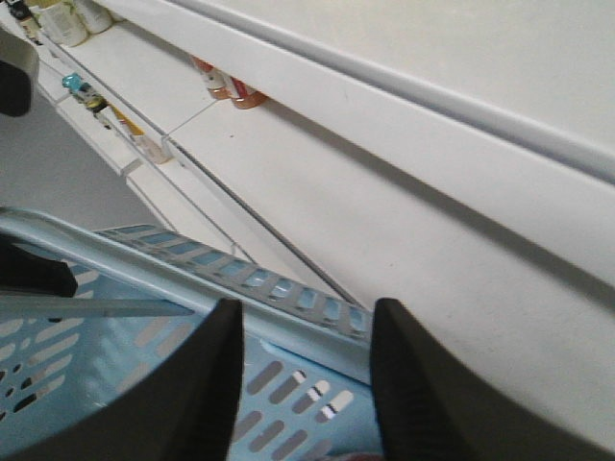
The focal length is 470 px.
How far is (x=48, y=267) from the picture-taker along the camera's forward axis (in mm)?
228

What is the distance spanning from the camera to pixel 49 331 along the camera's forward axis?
1.135 ft

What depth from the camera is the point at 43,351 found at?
13.68 inches

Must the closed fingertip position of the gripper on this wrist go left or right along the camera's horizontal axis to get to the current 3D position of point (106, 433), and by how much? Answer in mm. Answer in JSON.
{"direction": "left", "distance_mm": 27}

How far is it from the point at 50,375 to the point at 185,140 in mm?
401

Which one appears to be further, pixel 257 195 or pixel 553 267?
pixel 257 195

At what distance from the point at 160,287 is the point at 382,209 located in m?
0.386

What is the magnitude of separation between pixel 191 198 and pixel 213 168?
15.75 inches

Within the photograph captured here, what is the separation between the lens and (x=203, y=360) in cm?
8.6

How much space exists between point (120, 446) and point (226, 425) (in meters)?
0.042

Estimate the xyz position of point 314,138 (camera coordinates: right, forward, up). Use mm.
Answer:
(7, 661, 104)

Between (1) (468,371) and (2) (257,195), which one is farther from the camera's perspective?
(2) (257,195)

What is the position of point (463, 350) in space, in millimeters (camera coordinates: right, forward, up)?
(137, 429, -122)

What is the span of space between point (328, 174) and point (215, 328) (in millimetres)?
531

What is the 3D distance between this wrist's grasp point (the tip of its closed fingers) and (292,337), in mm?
80

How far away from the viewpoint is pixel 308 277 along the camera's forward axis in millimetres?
547

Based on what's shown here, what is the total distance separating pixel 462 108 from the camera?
0.618 feet

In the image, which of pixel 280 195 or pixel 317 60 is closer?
pixel 317 60

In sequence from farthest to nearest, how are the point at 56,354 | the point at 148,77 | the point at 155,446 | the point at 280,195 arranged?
the point at 148,77, the point at 280,195, the point at 56,354, the point at 155,446

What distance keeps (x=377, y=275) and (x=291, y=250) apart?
11.0cm

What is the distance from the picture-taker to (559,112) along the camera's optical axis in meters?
0.164

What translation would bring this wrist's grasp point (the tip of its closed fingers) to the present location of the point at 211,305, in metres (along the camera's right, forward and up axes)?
(-0.044, 0.096, -0.012)

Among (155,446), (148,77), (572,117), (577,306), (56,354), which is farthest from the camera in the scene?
(148,77)

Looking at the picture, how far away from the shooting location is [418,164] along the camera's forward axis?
0.702ft

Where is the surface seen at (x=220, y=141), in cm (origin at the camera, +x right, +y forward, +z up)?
(-12.6, 67.5, 10.2)

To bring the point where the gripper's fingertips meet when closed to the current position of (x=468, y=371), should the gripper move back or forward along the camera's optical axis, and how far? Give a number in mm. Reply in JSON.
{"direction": "back", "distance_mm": 37}

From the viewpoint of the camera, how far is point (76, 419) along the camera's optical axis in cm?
36.2
